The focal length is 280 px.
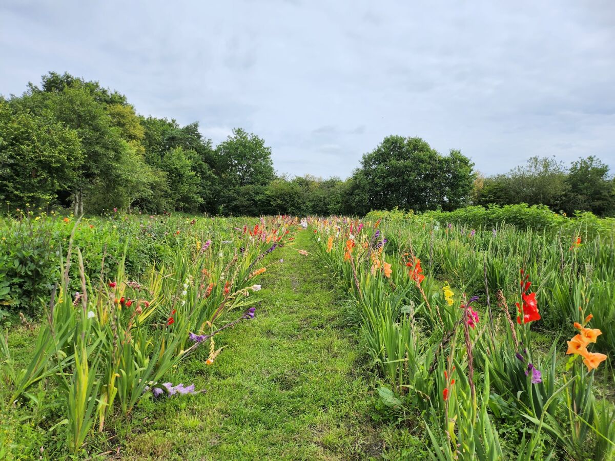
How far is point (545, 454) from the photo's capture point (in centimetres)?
147

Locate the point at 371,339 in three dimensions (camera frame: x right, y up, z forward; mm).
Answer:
(548, -932, 2400)

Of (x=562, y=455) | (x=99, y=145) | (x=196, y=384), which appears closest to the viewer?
(x=562, y=455)

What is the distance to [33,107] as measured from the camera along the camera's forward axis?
849 inches

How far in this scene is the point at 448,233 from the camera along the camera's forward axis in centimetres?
687

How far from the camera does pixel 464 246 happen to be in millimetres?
5059

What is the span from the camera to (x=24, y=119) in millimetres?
16484

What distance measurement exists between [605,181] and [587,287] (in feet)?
110

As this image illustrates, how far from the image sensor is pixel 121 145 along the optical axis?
22031 mm

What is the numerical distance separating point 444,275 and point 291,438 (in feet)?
13.7

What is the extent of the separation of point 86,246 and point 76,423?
2.92m

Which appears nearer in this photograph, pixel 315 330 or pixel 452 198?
pixel 315 330

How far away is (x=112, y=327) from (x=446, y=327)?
8.02ft

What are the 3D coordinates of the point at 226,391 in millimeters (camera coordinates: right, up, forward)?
(-624, -1242, 2180)

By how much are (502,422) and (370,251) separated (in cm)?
204

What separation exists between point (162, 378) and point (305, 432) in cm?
122

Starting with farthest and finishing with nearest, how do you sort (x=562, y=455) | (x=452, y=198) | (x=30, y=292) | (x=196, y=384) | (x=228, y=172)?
(x=228, y=172)
(x=452, y=198)
(x=30, y=292)
(x=196, y=384)
(x=562, y=455)

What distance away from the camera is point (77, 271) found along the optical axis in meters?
3.47

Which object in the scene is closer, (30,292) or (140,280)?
(30,292)

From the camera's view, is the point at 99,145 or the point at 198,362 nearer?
the point at 198,362

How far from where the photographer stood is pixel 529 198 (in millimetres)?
25203

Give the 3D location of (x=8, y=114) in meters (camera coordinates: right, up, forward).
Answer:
(-18.08, 7.03, 17.08)

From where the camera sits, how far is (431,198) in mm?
25172
